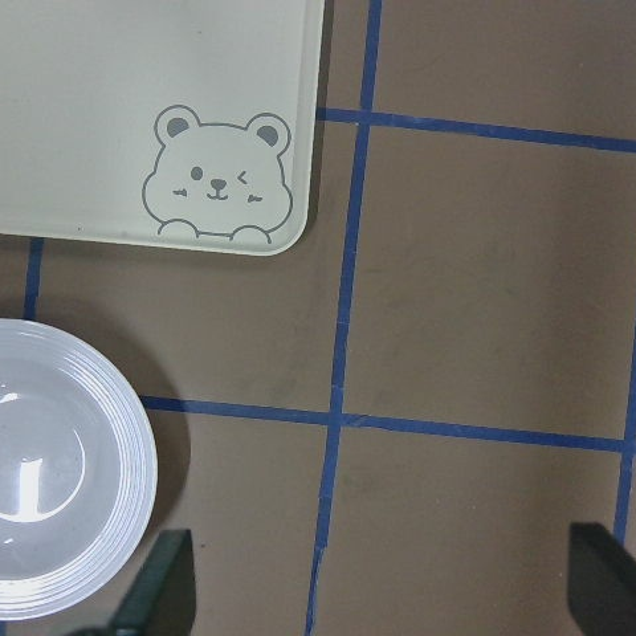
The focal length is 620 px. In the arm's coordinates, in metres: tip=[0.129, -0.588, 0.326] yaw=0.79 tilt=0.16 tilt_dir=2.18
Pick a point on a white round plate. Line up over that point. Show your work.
White round plate: at (32, 464)
Spot straight below the gripper: (337, 409)
Gap right in the image ≈ -0.239 m
Gap up in the image ≈ -0.037 m
Image right, in the arm's axes = (cos(yaw), sin(yaw)) = (cos(0.79), sin(0.79)) = (0.704, 0.710)
Image up, in the arm's axes = (-sin(yaw), cos(yaw)) = (-0.710, 0.704)
Move = gap right · image right + gap up · image up = -0.239 · (0.704, 0.710) + (-0.037) · (-0.710, 0.704) = (-0.142, -0.196) m
New position = tip + move = (0.129, -0.588) + (-0.142, -0.196) = (-0.013, -0.784) m
Length of the move = √((-0.142)² + (-0.196)²) = 0.242 m
Lined up before moving (within 0.02 m)? 0.242 ≥ 0.02, so no
